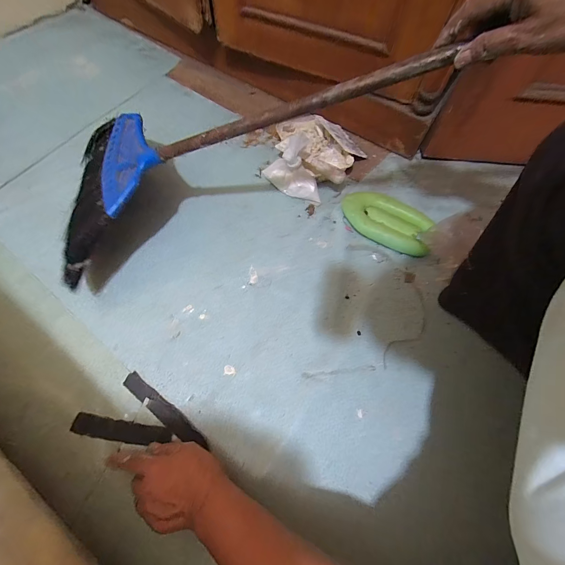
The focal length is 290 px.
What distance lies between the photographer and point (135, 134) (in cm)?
50.5

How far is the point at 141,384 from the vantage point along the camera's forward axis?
1.466 ft

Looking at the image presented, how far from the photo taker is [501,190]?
623mm

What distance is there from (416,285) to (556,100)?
37.9 centimetres

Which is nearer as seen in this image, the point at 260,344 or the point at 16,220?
the point at 260,344

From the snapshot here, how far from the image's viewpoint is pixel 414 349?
47.9 centimetres

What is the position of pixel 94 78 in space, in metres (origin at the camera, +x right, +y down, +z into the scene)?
(-0.483, -0.524, 0.750)

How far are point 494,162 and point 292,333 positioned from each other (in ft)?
1.93

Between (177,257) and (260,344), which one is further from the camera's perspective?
(177,257)

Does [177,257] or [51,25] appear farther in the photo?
[51,25]

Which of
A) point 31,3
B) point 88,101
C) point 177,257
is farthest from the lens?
point 31,3

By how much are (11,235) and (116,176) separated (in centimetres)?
27.0

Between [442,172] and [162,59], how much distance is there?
0.76 m

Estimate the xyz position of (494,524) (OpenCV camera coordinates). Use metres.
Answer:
(0.273, 0.312, 0.377)

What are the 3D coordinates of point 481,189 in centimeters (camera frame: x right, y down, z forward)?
(42.5, -19.8, 62.7)

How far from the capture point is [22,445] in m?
0.39

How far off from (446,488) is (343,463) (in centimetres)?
14.5

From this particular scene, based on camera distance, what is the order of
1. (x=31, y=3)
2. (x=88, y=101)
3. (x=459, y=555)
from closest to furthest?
(x=459, y=555) < (x=88, y=101) < (x=31, y=3)

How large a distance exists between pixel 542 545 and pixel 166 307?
492 mm

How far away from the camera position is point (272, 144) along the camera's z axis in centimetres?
67.9

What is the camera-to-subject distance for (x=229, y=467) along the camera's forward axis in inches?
15.78

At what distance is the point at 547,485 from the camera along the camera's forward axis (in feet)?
0.60

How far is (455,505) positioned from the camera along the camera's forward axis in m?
0.39
